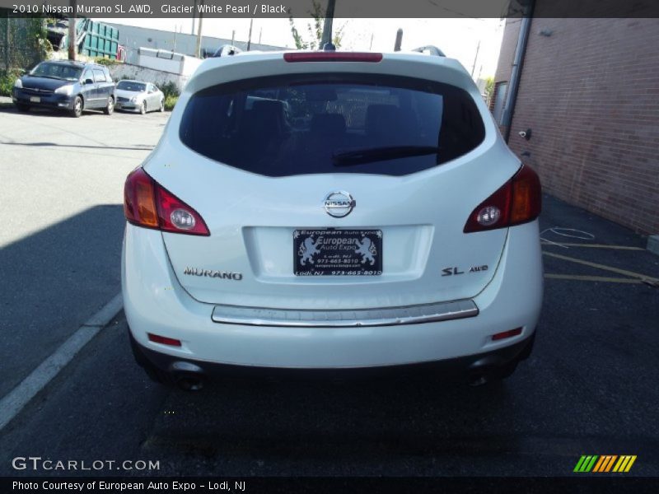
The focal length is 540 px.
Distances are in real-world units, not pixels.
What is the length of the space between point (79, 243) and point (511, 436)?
468 cm

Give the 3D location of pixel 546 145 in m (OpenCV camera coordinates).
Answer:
(4.50, -2.11, 11.27)

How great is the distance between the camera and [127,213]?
97.5 inches

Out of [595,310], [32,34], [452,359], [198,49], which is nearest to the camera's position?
[452,359]

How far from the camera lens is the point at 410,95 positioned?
2557 millimetres

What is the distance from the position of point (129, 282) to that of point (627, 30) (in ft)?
29.5

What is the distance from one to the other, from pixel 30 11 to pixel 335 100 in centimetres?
2820

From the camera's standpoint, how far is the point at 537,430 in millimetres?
2785

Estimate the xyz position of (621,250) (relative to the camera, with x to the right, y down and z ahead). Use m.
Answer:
(3.64, 0.05, 6.78)

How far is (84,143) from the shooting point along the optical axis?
13.4 m

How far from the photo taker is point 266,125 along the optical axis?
2.52m

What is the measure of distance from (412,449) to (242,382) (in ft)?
3.48

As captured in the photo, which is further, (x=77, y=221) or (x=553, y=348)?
(x=77, y=221)

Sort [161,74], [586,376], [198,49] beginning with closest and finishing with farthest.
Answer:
1. [586,376]
2. [161,74]
3. [198,49]

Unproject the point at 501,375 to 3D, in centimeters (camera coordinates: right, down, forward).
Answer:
(85, 64, 270)

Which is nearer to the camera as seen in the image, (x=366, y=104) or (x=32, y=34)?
(x=366, y=104)

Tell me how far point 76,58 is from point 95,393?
2877 cm

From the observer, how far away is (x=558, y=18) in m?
11.4

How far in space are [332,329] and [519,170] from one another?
114cm

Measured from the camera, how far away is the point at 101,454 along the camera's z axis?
8.28 ft

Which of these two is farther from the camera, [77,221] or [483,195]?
[77,221]

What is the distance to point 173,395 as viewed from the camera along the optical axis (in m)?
3.04

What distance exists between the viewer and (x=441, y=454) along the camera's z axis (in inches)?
101
